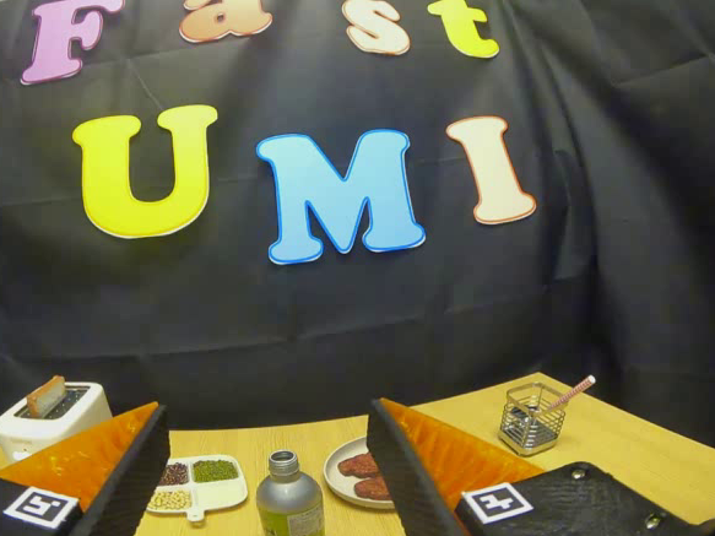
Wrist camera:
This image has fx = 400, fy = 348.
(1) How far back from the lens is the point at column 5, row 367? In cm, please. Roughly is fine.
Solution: 59 cm.
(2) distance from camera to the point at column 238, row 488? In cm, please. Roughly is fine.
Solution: 45 cm.
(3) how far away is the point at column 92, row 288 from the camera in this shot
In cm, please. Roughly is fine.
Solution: 66 cm.
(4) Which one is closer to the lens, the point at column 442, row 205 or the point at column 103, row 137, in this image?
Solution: The point at column 103, row 137.
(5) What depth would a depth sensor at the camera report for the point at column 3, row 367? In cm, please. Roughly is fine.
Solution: 59 cm.
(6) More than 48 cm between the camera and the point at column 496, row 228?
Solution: Yes.
